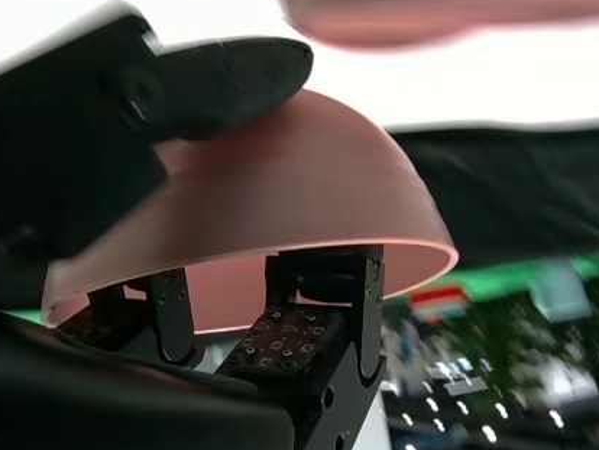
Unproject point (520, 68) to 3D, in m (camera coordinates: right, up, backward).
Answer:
(0.176, 0.124, -0.459)

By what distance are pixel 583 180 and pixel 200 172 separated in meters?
0.944

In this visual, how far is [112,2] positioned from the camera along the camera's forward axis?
11.10 inches

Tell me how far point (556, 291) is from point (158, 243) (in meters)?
0.953

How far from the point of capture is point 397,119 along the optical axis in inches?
20.63

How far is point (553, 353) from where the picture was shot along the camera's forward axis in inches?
149.28

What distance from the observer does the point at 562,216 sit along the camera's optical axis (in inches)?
36.27

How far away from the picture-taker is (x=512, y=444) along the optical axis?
4454mm

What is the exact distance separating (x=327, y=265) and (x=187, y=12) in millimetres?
218

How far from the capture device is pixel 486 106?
1.751ft

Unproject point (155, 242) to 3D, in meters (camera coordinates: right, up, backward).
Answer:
(-0.029, -0.004, -0.115)

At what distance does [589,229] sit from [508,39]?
2.160ft

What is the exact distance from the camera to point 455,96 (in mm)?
494

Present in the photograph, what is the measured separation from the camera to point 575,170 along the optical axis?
0.916 meters

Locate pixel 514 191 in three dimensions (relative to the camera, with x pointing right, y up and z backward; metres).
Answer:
(0.328, 0.051, -0.871)

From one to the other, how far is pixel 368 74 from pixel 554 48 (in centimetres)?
14.5

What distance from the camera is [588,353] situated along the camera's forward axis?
3776 millimetres

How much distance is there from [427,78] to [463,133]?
0.378m
